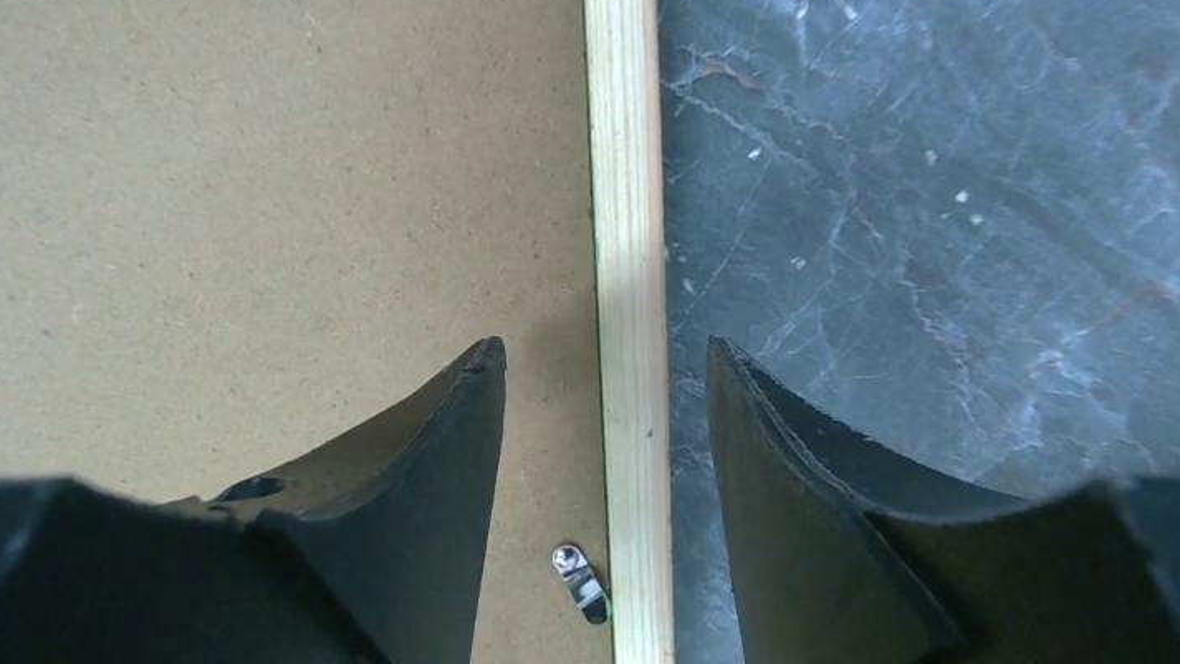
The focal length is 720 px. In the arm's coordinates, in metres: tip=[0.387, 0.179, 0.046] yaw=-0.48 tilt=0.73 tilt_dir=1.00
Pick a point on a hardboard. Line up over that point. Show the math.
Hardboard: at (250, 151)
Going straight down, the gripper lands at: (599, 332)
Offset right in the picture ≈ -0.079 m
Offset up in the picture ≈ 0.041 m
Picture right, in the arm's axes = (cos(yaw), sin(yaw)) = (cos(-0.48), sin(-0.48)) = (0.887, -0.462)
Picture up, in the arm's axes = (-sin(yaw), cos(yaw)) = (0.462, 0.887)
Move = offset right × picture right + offset up × picture up = -0.079 × (0.887, -0.462) + 0.041 × (0.462, 0.887) = (-0.051, 0.073) m
New position = tip + move = (0.387, 0.179) + (-0.051, 0.073) = (0.336, 0.252) m
Distance to move = √((-0.051)² + 0.073²) = 0.089 m
Already lined up (within 0.02 m)? 0.089 ≥ 0.02, so no
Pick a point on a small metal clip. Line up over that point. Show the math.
Small metal clip: at (571, 563)
Going straight down, the gripper lands at: (599, 332)
Offset right in the picture ≈ -0.007 m
Offset up in the picture ≈ -0.064 m
Picture right, in the arm's axes = (cos(yaw), sin(yaw)) = (cos(-0.48), sin(-0.48)) = (0.887, -0.462)
Picture up, in the arm's axes = (-sin(yaw), cos(yaw)) = (0.462, 0.887)
Move = offset right × picture right + offset up × picture up = -0.007 × (0.887, -0.462) + (-0.064) × (0.462, 0.887) = (-0.036, -0.054) m
New position = tip + move = (0.387, 0.179) + (-0.036, -0.054) = (0.351, 0.125) m
Distance to move = √((-0.036)² + (-0.054)²) = 0.065 m
Already lined up (within 0.02 m)? 0.065 ≥ 0.02, so no
